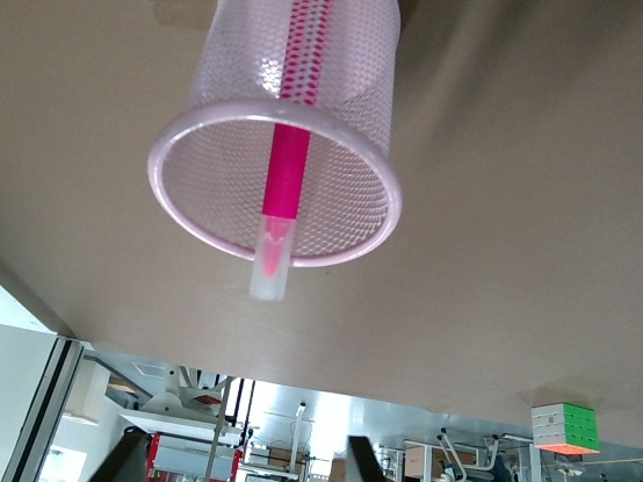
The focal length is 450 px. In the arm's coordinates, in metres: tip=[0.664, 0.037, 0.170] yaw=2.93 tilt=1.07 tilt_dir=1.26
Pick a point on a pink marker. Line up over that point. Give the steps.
Pink marker: at (303, 57)
Going straight down, the gripper lands at: (275, 295)
Error right in the picture: about 0.002 m
Error up in the picture: about 0.081 m
Picture right, in the arm's axes = (cos(yaw), sin(yaw)) = (cos(2.93), sin(2.93)) = (-0.978, 0.210)
Picture up, in the arm's axes = (-sin(yaw), cos(yaw)) = (-0.210, -0.978)
Move = error right * picture right + error up * picture up = 0.002 * (-0.978, 0.210) + 0.081 * (-0.210, -0.978) = (-0.019, -0.079) m
New position = tip + move = (0.664, 0.037) + (-0.019, -0.079) = (0.645, -0.042) m
Distance to move = sqrt((-0.019)^2 + (-0.079)^2) = 0.081 m
Lined up before the move (within 0.02 m)? 0.081 >= 0.02, so no
